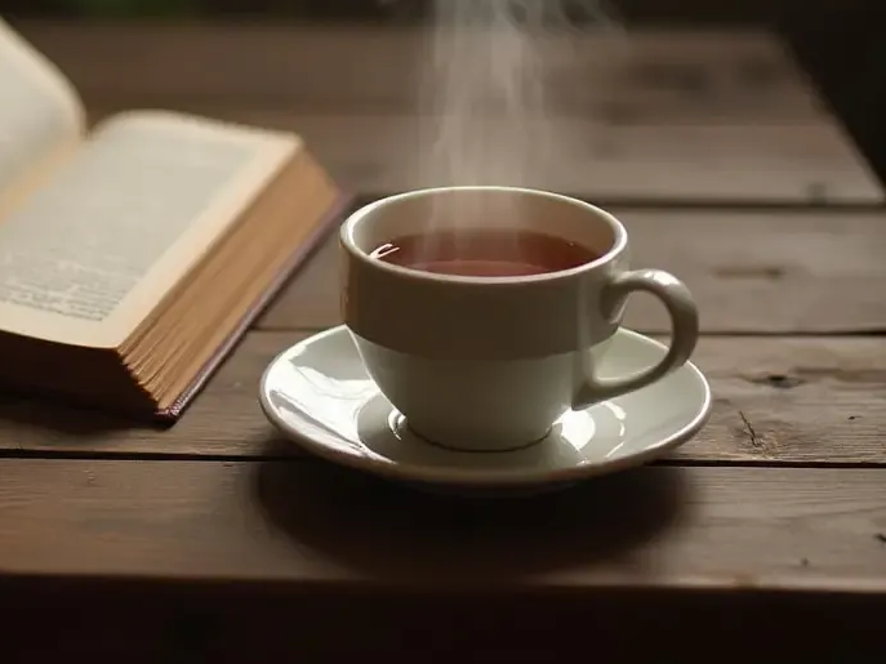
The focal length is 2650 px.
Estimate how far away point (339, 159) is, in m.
1.173
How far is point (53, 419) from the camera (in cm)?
89.4
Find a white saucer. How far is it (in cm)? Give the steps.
Location: (395, 453)
Endpoints: (265, 409), (697, 428)
Apparent span = √((697 − 265)² + (428 − 409)²) = 432 px
Physical span ≈ 13.9 cm
Depth = focal length × physical span / apparent span = 2650 × 13.9 / 432 = 85.3 cm
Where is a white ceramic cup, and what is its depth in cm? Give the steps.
Location: (497, 321)
Endpoints: (343, 306), (698, 332)
Apparent span = √((698 − 343)² + (332 − 306)²) = 356 px
Physical span ≈ 11.0 cm
Depth = focal length × physical span / apparent span = 2650 × 11.0 / 356 = 81.9 cm
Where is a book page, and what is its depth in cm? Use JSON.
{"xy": [110, 228], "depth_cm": 98.9}
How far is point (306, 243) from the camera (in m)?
1.051
